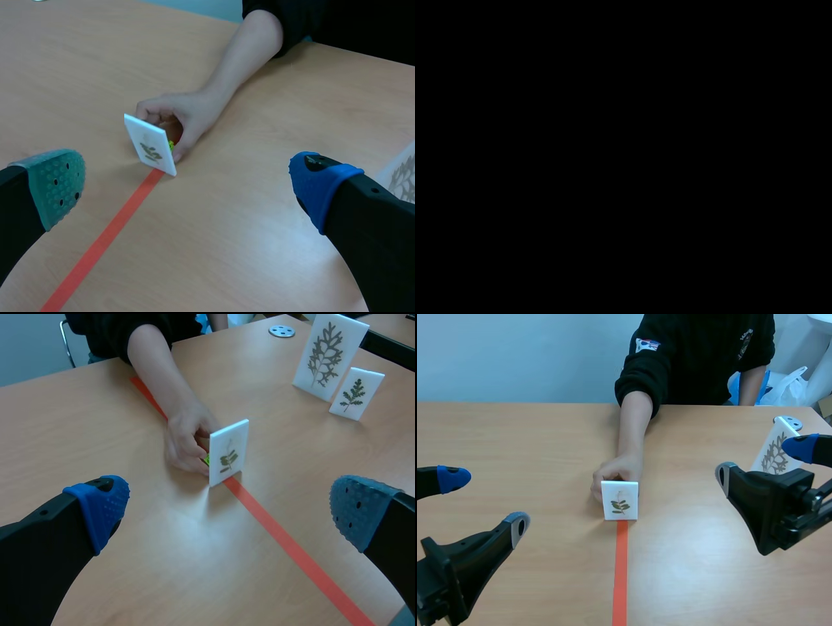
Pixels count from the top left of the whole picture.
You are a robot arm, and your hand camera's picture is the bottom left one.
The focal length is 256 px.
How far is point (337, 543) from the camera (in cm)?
32.8
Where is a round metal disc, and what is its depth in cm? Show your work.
Pixel: (281, 331)
Edges: (268, 331), (294, 331)
Apparent span = 294 - 268 = 26 px
Real span: about 7.7 cm
Depth = focal length * real span / apparent span = 256 * 7.7 / 26 = 75.8 cm
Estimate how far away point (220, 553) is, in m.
0.314
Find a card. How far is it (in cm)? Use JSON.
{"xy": [228, 453], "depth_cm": 34.2}
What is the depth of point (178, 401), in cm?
39.6
